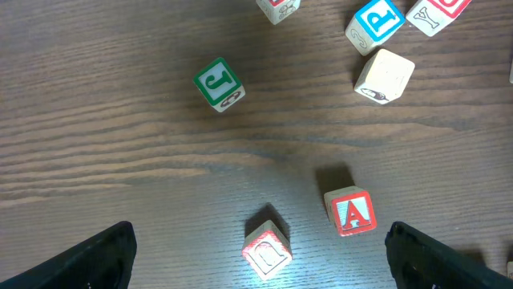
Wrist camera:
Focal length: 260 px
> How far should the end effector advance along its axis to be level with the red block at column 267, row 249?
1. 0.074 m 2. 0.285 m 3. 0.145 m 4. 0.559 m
1. 0.074 m
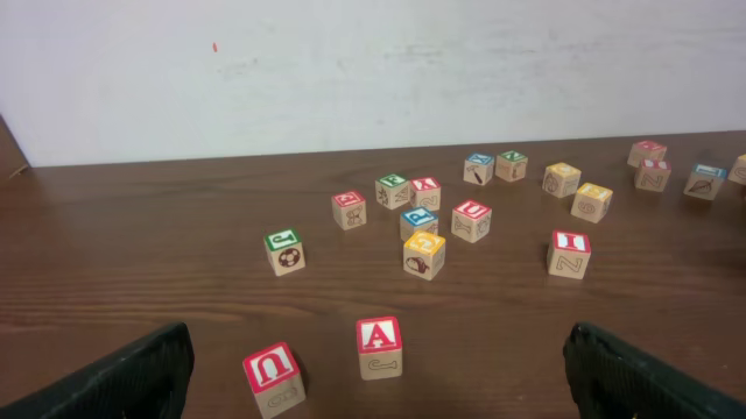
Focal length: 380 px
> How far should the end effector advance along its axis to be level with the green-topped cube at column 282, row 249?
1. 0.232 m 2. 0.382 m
1. 0.232 m
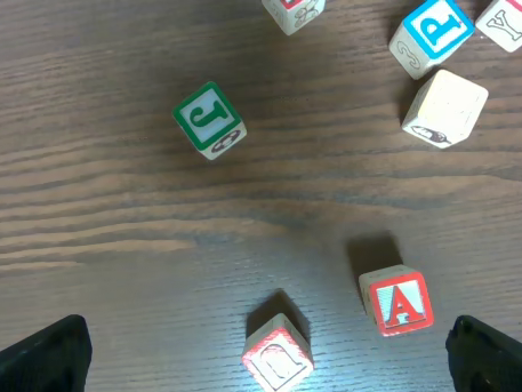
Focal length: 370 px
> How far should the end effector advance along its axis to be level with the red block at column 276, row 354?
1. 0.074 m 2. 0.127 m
1. 0.074 m
